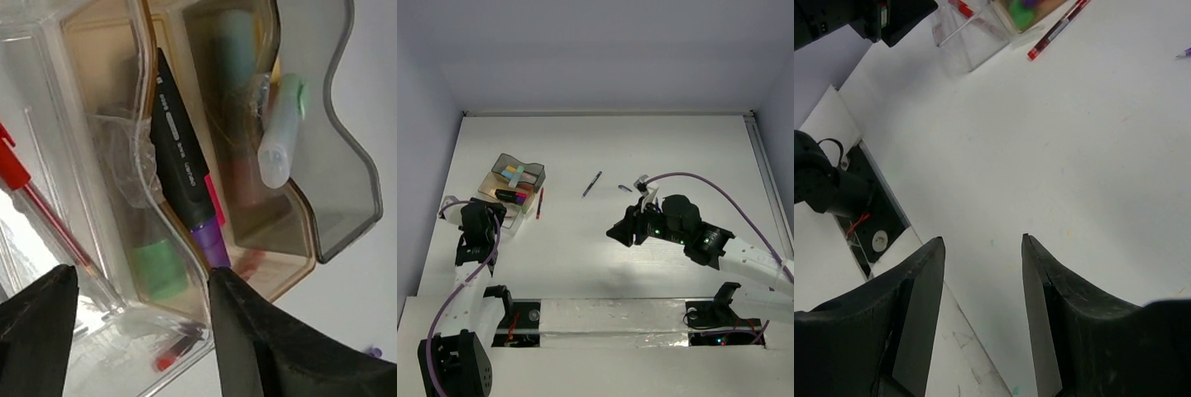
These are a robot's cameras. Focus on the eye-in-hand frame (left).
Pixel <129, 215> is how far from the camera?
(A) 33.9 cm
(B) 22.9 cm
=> (B) 22.9 cm
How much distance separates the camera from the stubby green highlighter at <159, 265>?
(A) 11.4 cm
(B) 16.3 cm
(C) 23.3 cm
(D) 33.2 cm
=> (C) 23.3 cm
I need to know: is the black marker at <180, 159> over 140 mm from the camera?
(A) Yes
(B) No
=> (A) Yes
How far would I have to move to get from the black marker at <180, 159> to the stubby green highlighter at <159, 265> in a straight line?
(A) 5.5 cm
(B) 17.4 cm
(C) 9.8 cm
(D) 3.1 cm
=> (A) 5.5 cm
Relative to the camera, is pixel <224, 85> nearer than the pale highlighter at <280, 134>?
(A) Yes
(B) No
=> (B) No
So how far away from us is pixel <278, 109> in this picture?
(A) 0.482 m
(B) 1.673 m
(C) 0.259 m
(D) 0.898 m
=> (C) 0.259 m
